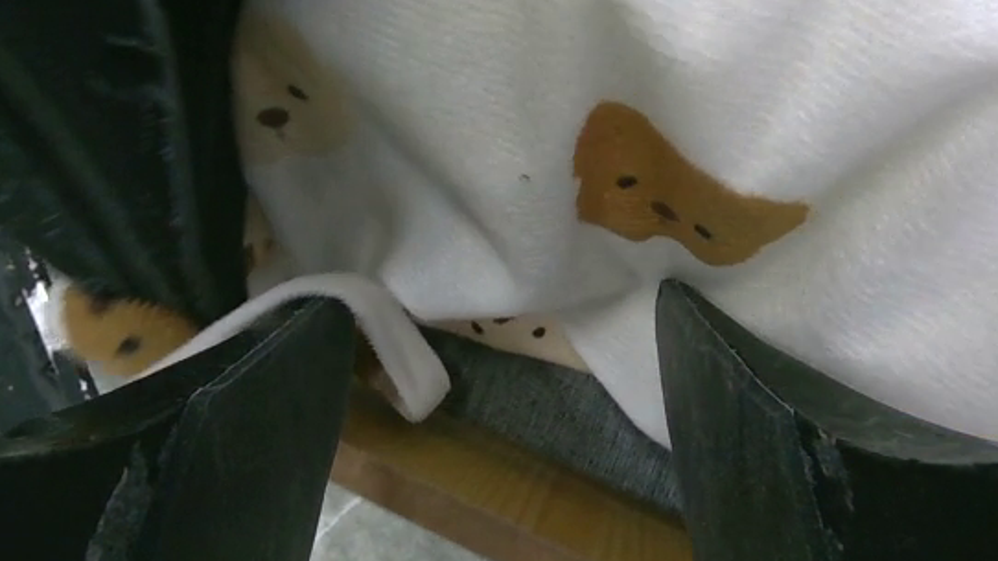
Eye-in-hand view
Operator: In this image, is the bear-print cloth at (595, 37) less than 10 centimetres from the tips of the fingers?
Robot: yes
